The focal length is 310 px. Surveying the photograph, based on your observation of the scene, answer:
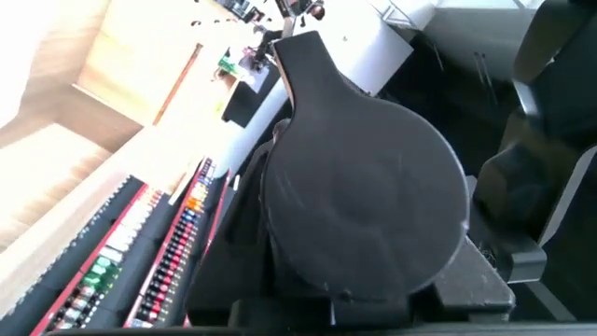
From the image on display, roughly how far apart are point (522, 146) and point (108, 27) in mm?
1015

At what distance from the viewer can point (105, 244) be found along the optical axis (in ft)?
2.70

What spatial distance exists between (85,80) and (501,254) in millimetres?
1089

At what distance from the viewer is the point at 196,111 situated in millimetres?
1068

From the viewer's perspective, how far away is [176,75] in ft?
3.04

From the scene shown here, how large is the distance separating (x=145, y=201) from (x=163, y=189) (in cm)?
8.2

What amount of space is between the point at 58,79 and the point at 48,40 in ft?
0.51

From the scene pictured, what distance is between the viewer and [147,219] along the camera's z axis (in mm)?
978

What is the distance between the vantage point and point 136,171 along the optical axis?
3.425 ft

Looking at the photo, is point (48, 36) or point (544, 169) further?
point (48, 36)

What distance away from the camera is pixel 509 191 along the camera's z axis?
0.20m

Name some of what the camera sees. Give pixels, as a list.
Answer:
- large black container [363,187]

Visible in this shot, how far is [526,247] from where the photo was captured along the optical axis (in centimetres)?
19.8

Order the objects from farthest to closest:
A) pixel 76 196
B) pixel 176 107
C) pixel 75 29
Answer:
1. pixel 176 107
2. pixel 75 29
3. pixel 76 196

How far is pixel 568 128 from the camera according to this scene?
196 millimetres

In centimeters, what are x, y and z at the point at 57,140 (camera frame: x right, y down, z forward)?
(-71.2, -7.4, 88.9)

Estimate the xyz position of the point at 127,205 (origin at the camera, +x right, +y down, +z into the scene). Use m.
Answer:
(-0.545, 0.129, 0.964)

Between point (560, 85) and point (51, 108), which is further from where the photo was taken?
point (51, 108)
